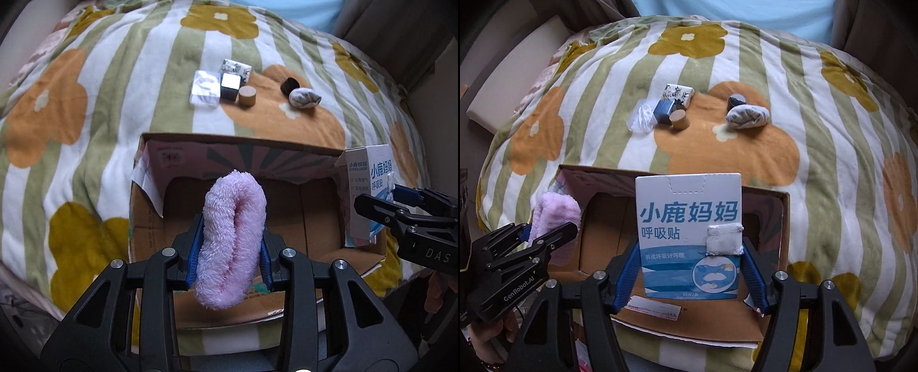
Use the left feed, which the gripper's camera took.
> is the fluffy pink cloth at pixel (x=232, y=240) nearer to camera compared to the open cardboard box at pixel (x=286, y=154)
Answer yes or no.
yes
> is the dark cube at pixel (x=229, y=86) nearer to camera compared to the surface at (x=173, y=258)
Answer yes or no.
no
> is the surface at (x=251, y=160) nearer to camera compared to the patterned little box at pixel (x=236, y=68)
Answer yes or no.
yes
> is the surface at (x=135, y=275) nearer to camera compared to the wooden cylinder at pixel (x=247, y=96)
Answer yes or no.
yes
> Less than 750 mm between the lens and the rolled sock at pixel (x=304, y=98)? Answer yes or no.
yes
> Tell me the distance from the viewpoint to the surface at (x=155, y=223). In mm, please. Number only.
180
